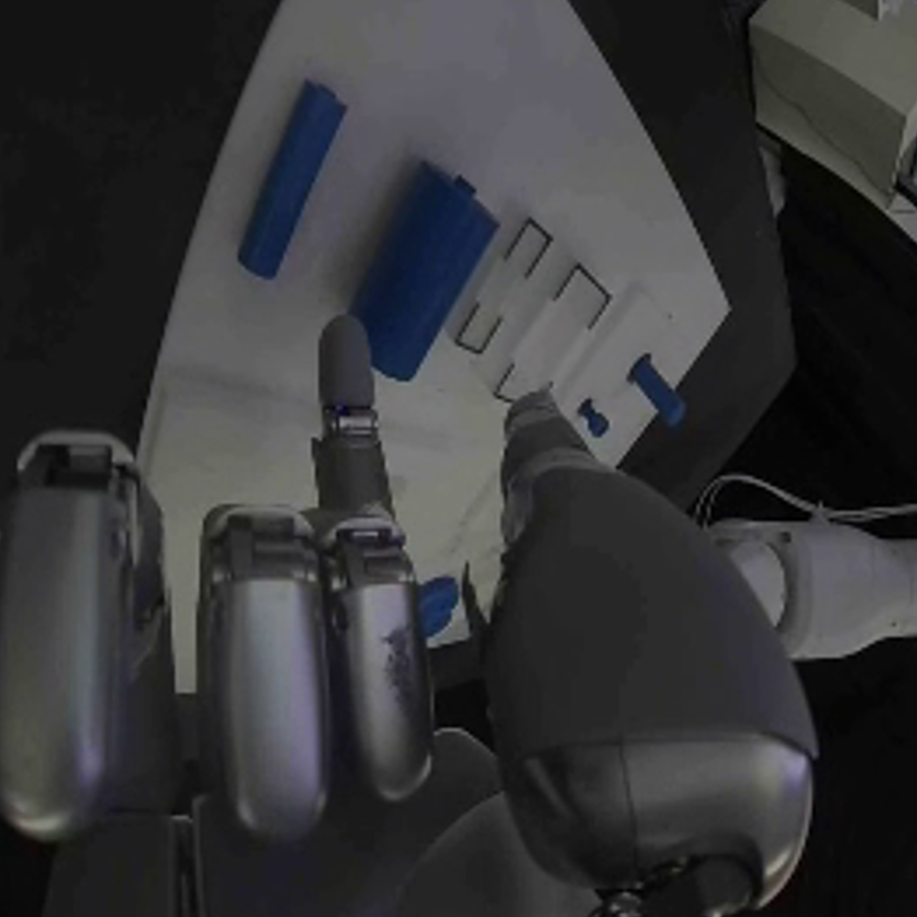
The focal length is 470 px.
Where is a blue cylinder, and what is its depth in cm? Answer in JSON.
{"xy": [435, 239], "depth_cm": 15.0}
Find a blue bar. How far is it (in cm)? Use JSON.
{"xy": [313, 124], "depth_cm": 12.1}
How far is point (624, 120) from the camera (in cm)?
19.1
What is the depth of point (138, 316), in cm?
14.3
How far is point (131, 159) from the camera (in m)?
0.113
